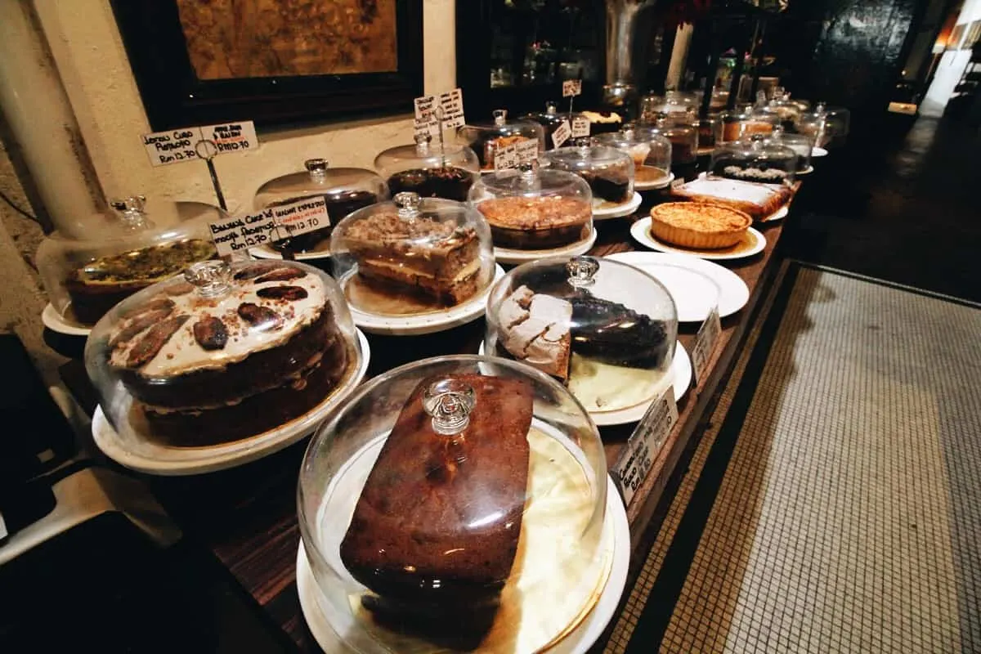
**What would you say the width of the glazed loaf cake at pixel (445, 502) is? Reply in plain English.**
The span of the glazed loaf cake at pixel (445, 502) from edge to edge is 13.1 cm.

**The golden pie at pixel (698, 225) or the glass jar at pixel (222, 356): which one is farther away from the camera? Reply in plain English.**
When the golden pie at pixel (698, 225) and the glass jar at pixel (222, 356) are compared by camera distance, the farther is the golden pie.

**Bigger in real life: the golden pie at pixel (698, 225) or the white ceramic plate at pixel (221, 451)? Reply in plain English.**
Comparing the golden pie at pixel (698, 225) with the white ceramic plate at pixel (221, 451) by longest dimension, the larger is the white ceramic plate.

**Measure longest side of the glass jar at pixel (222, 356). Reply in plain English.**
The true length of the glass jar at pixel (222, 356), not its pixel size, is 29.0 cm.

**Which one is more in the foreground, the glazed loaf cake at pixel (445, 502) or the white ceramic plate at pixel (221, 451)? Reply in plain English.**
Checking the glazed loaf cake at pixel (445, 502) against the white ceramic plate at pixel (221, 451), the one with less depth is the glazed loaf cake.

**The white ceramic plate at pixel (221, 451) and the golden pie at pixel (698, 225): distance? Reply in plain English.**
Taking depth into account, the white ceramic plate at pixel (221, 451) and the golden pie at pixel (698, 225) are 95.7 cm apart.

